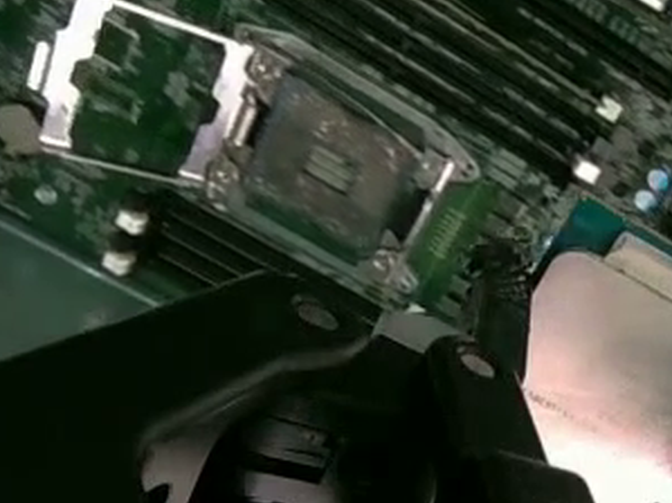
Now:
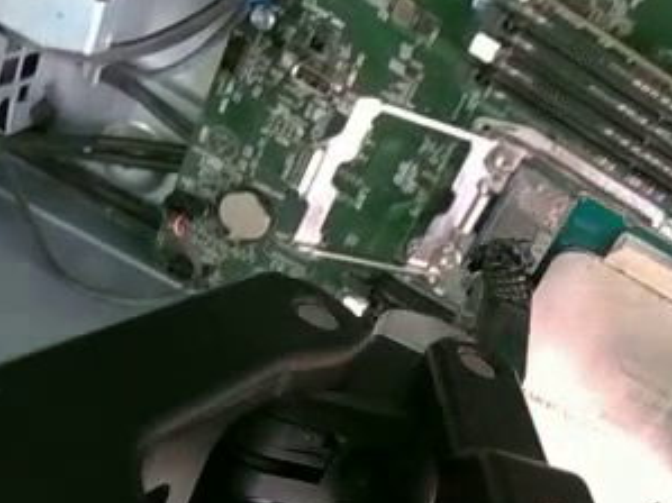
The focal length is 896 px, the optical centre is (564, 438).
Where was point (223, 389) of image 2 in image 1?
on the gripper
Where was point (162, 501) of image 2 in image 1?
on the gripper
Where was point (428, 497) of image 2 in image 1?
on the gripper
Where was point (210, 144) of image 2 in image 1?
out of view
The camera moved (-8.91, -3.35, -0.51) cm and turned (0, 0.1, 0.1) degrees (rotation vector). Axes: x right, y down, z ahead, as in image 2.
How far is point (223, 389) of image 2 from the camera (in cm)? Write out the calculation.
In image 1: it moves with the camera, so can't triangulate
Depth by eye ≈ 8.8 cm
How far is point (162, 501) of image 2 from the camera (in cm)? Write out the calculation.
In image 1: it moves with the camera, so can't triangulate
Depth by eye ≈ 8.6 cm
